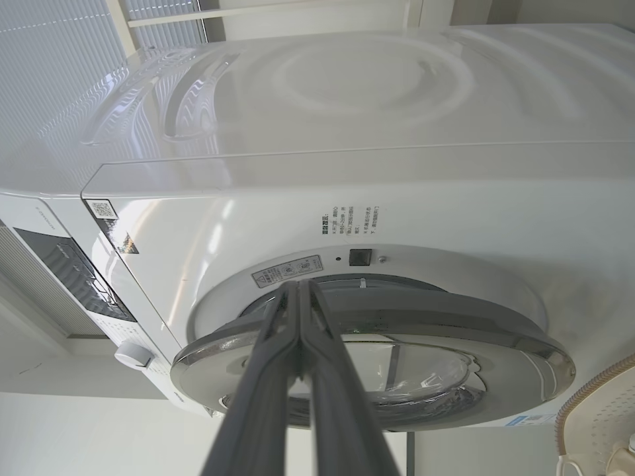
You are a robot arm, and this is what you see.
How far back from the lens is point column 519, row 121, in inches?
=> That's 10.4 in.
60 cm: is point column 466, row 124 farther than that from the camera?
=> no
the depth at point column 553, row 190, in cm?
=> Approximately 22.8 cm.
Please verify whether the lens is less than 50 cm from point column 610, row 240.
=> yes
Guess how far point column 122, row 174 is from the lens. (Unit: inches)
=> The depth is 9.9 in.
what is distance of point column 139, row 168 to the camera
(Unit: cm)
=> It's 25.5 cm away.
